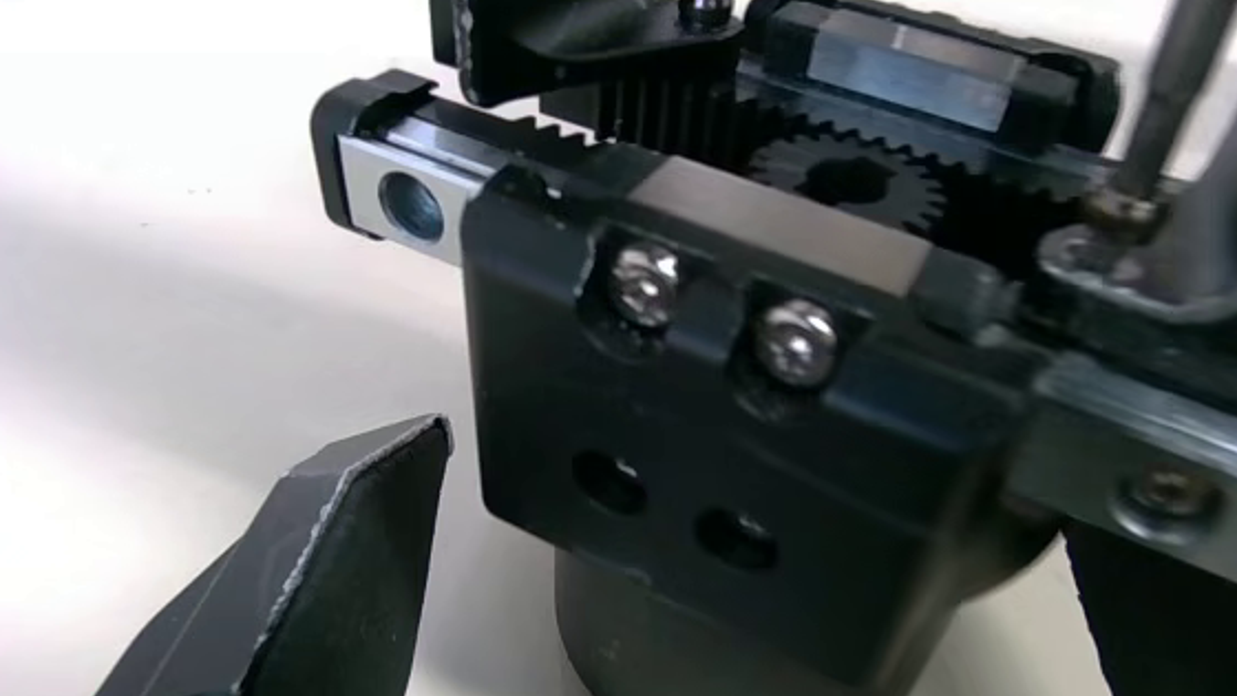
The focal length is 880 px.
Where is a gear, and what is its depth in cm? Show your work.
Location: (851, 175)
Edges: (767, 145), (945, 205)
Size in pixels = √((945 − 767)² + (205 − 145)²) = 188 px
Actual size ≈ 1.6 cm
Distance from the camera = focal length × actual size / size in pixels = 880 × 1.6 / 188 = 7.5 cm
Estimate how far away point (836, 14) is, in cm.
8.4
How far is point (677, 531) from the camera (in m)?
0.06
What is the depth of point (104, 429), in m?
0.12
